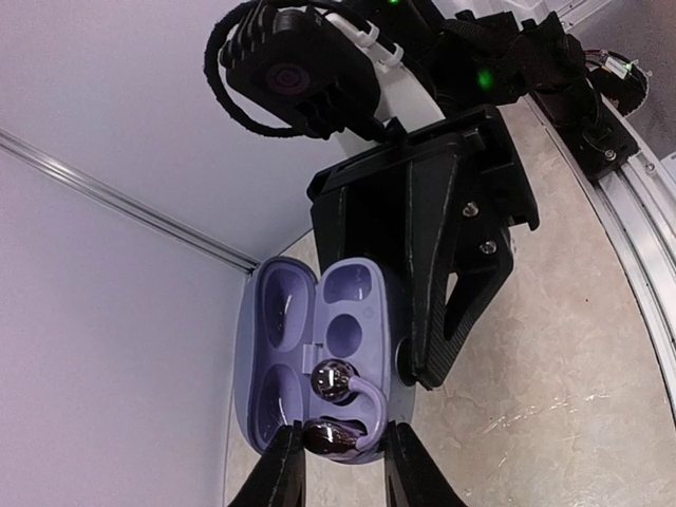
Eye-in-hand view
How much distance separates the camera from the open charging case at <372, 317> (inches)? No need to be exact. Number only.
4
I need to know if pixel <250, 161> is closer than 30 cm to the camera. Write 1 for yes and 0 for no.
0
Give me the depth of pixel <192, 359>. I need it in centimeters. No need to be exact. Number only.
73
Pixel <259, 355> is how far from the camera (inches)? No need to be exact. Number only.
4
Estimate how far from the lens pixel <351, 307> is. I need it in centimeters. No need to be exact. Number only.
11
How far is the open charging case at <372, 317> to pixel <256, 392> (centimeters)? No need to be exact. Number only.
4
